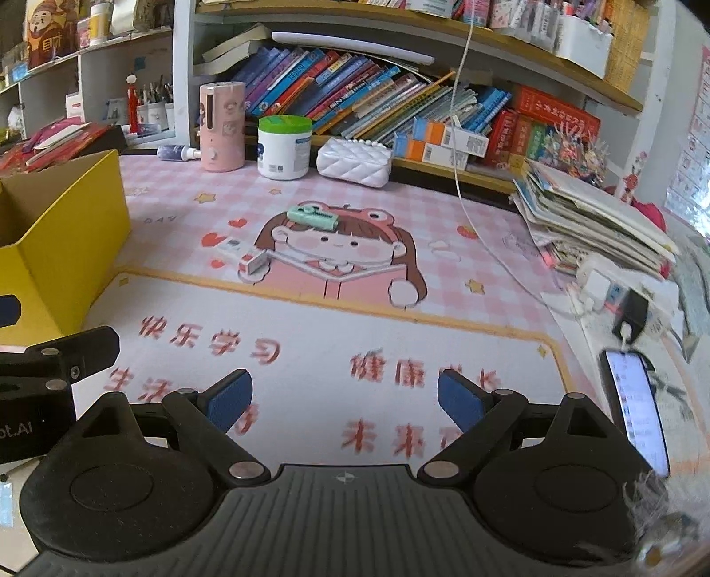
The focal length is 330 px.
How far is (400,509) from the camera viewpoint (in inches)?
1.81

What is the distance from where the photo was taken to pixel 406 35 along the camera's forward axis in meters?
0.507

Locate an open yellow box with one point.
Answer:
(58, 248)

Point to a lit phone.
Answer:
(634, 417)

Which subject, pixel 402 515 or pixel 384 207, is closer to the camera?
pixel 402 515

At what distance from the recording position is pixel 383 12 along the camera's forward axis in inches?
15.91

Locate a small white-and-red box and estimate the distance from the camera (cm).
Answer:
[246, 255], 34.2 cm

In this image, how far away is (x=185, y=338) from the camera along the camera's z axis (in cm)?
26.9

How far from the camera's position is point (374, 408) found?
0.801ft

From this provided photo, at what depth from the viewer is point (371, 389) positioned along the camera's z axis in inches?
10.12

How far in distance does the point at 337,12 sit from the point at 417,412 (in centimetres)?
65.5

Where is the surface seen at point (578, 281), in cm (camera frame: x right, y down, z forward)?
(34.7, -2.0, 39.7)

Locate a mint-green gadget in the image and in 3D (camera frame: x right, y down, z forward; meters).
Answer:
[313,218], at (-0.038, -0.100, 0.423)

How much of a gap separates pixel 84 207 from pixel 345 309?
29.3 centimetres

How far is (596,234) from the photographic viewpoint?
380 millimetres

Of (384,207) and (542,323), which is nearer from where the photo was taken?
(542,323)

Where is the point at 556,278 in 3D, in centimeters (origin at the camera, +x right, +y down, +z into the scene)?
(31.6, -2.4, 41.6)

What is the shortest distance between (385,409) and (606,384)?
24.8 centimetres

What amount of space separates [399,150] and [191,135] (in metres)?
0.431

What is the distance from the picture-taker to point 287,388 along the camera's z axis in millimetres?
248

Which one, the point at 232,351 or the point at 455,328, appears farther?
the point at 455,328
